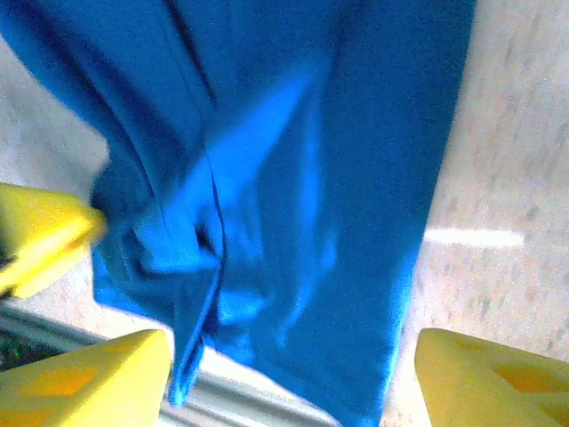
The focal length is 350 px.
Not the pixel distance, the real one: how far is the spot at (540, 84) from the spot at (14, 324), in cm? 55.6 centimeters
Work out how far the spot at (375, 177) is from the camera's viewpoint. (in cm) 13.6 centimeters
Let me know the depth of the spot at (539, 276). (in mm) 129 millimeters
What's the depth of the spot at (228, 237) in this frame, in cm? 18.8 centimeters
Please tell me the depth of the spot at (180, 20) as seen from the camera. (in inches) 5.9 inches
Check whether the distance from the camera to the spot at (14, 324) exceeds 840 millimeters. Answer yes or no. No
